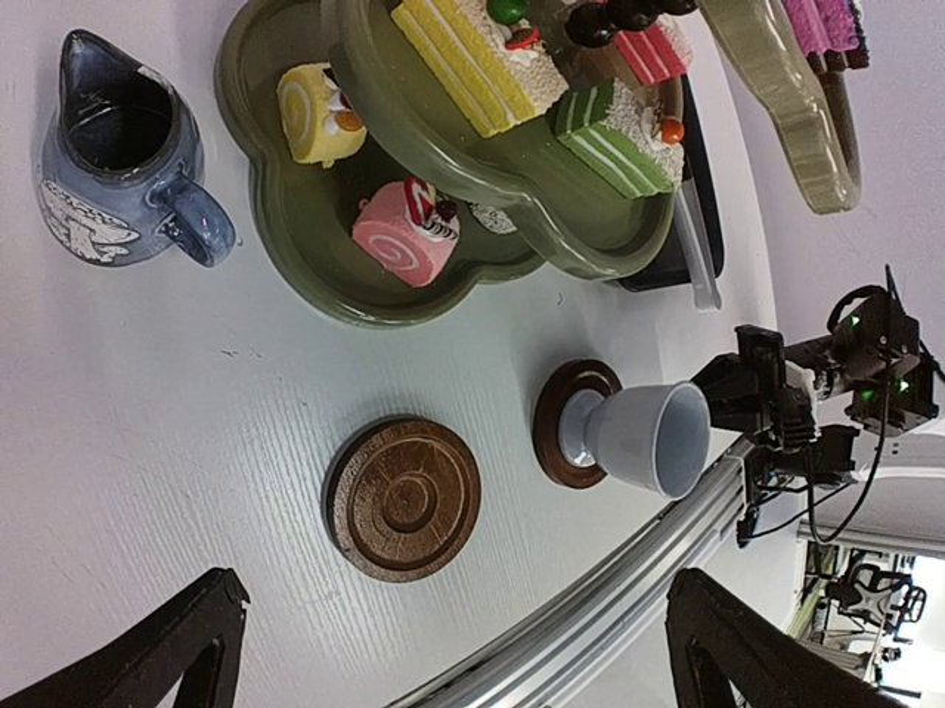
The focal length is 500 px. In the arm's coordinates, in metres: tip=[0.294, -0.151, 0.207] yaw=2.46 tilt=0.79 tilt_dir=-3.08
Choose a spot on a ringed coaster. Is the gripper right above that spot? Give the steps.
Ringed coaster: pixel (402, 499)
Going straight down, the gripper lands at: (236, 459)
Offset right in the picture ~ 0.103 m
Offset up in the picture ~ -0.031 m
Picture right, in the arm's axes = (cos(yaw), sin(yaw)) = (cos(2.46), sin(2.46)) = (-0.777, 0.630)
Picture up, in the arm's axes = (-sin(yaw), cos(yaw)) = (-0.630, -0.777)
Move = offset right * picture right + offset up * picture up = 0.103 * (-0.777, 0.630) + (-0.031) * (-0.630, -0.777) = (-0.061, 0.089) m
Target = tip + move = (0.294, -0.151) + (-0.061, 0.089) = (0.233, -0.062) m
Distance to move = sqrt((-0.061)**2 + 0.089**2) = 0.108 m
Lined up (within 0.02 m)? 0.108 >= 0.02, so no
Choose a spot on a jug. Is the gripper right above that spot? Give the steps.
Jug: pixel (104, 214)
Going straight down, the gripper lands at: (236, 459)
Offset right in the picture ~ -0.077 m
Offset up in the picture ~ 0.112 m
Picture right, in the arm's axes = (cos(yaw), sin(yaw)) = (cos(2.46), sin(2.46)) = (-0.777, 0.630)
Picture up, in the arm's axes = (-sin(yaw), cos(yaw)) = (-0.630, -0.777)
Move = offset right * picture right + offset up * picture up = -0.077 * (-0.777, 0.630) + 0.112 * (-0.630, -0.777) = (-0.011, -0.136) m
Target = tip + move = (0.294, -0.151) + (-0.011, -0.136) = (0.283, -0.287) m
Distance to move = sqrt((-0.011)**2 + (-0.136)**2) = 0.136 m
Lined up (within 0.02 m)? 0.136 >= 0.02, so no
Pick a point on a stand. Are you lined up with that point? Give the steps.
Stand: pixel (273, 221)
Going straight down, the gripper lands at: (236, 459)
Offset right in the picture ~ 0.013 m
Offset up in the picture ~ 0.132 m
Picture right, in the arm's axes = (cos(yaw), sin(yaw)) = (cos(2.46), sin(2.46)) = (-0.777, 0.630)
Picture up, in the arm's axes = (-sin(yaw), cos(yaw)) = (-0.630, -0.777)
Move = offset right * picture right + offset up * picture up = 0.013 * (-0.777, 0.630) + 0.132 * (-0.630, -0.777) = (-0.093, -0.094) m
Target = tip + move = (0.294, -0.151) + (-0.093, -0.094) = (0.201, -0.245) m
Distance to move = sqrt((-0.093)**2 + (-0.094)**2) = 0.132 m
Lined up (within 0.02 m)? 0.132 >= 0.02, so no
